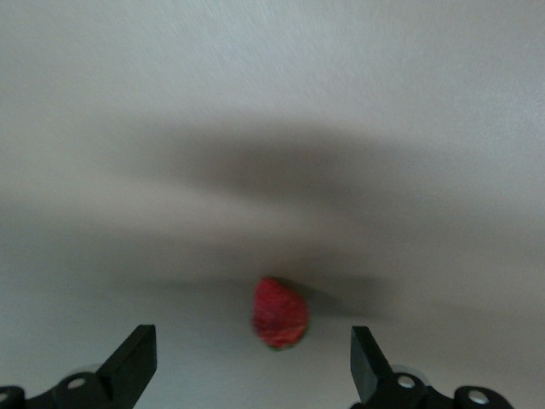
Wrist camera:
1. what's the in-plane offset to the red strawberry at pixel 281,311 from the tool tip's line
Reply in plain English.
To aim the arm at the red strawberry at pixel 281,311, jog it 1.4 cm right and 0.4 cm up.
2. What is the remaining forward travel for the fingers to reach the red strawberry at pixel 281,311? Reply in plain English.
To be level with the red strawberry at pixel 281,311, the gripper must still advance 1.7 cm.
